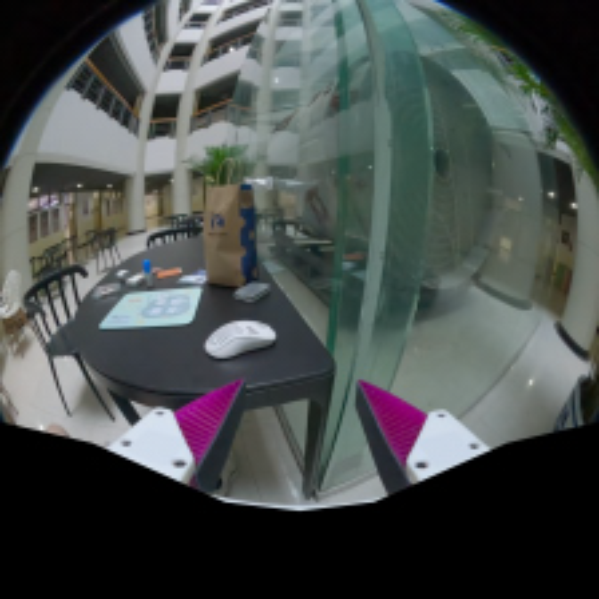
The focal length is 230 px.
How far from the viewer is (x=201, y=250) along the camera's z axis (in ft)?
3.703

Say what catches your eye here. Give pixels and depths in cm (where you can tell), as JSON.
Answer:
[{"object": "plant", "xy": [223, 167]}, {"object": "dark round table", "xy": [188, 365], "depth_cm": 34.5}, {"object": "light blue mouse mat", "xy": [151, 308], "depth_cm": 51.5}, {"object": "tall glass wall", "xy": [389, 215]}, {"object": "white mouse", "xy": [239, 338], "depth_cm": 38.0}]

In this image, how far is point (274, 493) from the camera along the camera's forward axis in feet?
2.577

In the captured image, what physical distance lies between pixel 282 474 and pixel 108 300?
1.047m

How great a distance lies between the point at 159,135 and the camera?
17.198 ft

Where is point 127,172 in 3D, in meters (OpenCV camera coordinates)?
(-5.565, -4.062, 5.030)

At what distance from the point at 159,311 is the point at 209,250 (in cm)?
23.5

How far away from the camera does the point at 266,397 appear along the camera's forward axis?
0.332m

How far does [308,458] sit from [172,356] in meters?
0.473

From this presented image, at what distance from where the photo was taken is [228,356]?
0.371 meters

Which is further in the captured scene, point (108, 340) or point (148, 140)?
point (148, 140)

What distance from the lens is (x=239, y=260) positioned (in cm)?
63.5

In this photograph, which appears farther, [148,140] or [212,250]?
[148,140]

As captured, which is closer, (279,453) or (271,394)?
(271,394)

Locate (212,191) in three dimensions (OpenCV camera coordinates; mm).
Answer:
(-249, -306, 584)

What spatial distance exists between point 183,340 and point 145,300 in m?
0.267

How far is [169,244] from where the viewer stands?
1.317m

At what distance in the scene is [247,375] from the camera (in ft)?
1.106
